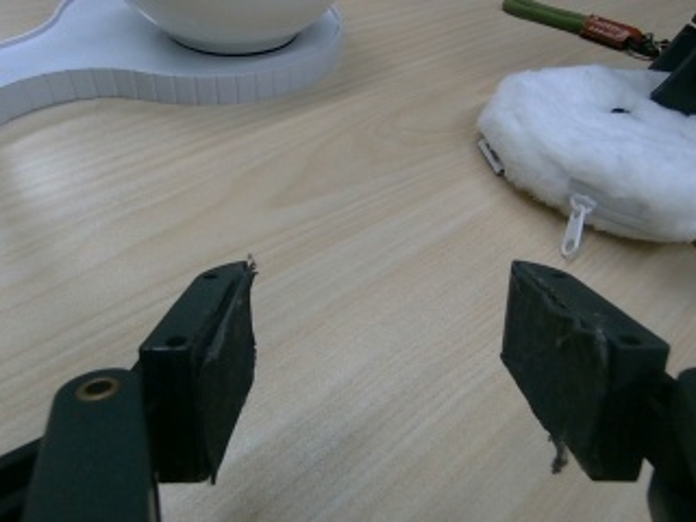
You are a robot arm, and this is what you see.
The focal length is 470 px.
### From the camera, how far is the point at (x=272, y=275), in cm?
16.6 cm.

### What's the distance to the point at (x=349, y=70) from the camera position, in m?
0.283 m.

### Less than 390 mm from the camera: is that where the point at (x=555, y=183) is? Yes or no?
Yes.

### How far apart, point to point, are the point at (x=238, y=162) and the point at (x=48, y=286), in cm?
9.2 cm.

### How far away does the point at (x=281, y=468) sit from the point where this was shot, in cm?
12.1 cm.

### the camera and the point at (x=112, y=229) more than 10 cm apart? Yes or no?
Yes.

